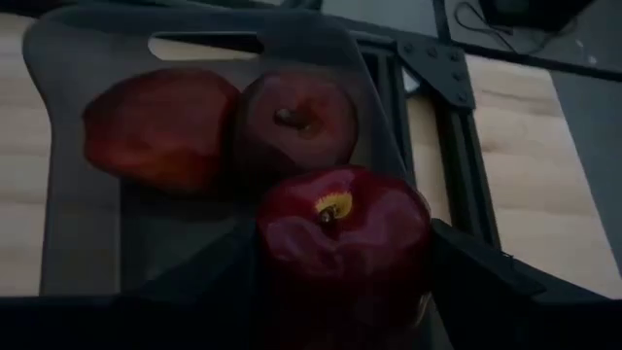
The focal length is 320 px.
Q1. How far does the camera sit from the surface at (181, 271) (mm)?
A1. Close to 68mm.

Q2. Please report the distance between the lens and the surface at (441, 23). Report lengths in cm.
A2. Estimated at 158.0cm.

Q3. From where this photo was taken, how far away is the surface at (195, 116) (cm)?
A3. Roughly 14.2cm from the viewpoint.

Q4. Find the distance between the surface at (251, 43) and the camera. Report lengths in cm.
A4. Approximately 23.9cm.

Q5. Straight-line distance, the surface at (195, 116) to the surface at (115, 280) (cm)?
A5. About 9.6cm, straight-line.

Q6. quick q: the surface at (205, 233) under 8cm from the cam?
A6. nope

